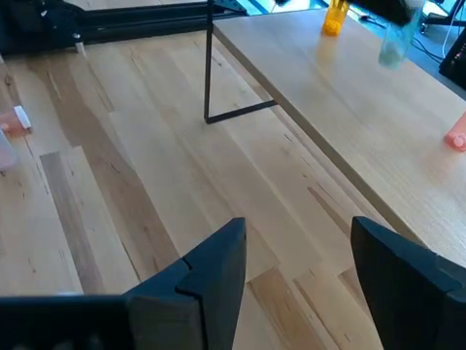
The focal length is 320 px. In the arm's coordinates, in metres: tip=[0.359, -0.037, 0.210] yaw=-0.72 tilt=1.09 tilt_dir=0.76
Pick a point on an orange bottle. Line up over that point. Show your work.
Orange bottle: at (334, 15)
Going straight down, the gripper lands: below the image
Offset right in the image ≈ 0.068 m
Offset up in the image ≈ 0.331 m
Image right, in the arm's axes = (cos(yaw), sin(yaw)) = (cos(-0.72), sin(-0.72)) = (0.752, -0.659)
Image up, in the arm's axes = (-sin(yaw), cos(yaw)) = (0.659, 0.752)
Move = offset right · image right + offset up · image up = 0.068 · (0.752, -0.659) + 0.331 · (0.659, 0.752) = (0.269, 0.204) m
New position = tip + move = (0.359, -0.037) + (0.269, 0.204) = (0.628, 0.167) m
Length of the move = √(0.269² + 0.204²) = 0.338 m
Lined up to begin with (within 0.02 m)? 0.338 ≥ 0.02, so no
